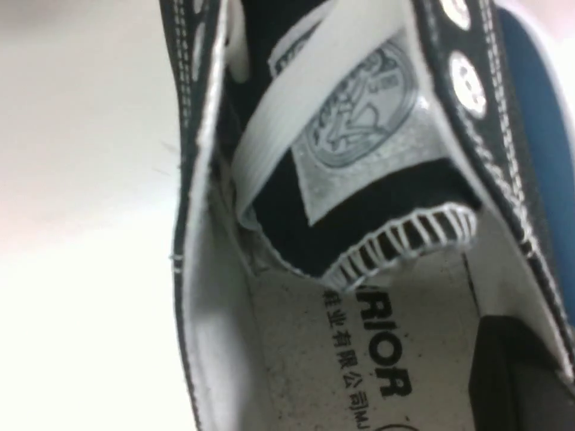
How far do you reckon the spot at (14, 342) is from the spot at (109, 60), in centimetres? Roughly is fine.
approx. 15 cm
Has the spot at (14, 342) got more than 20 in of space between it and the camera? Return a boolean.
false
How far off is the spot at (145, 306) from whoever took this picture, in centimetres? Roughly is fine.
approx. 28 cm
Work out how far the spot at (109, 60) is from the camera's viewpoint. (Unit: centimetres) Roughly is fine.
approx. 27 cm
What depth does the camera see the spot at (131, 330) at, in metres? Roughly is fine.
approx. 0.28 m
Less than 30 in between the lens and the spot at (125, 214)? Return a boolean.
true
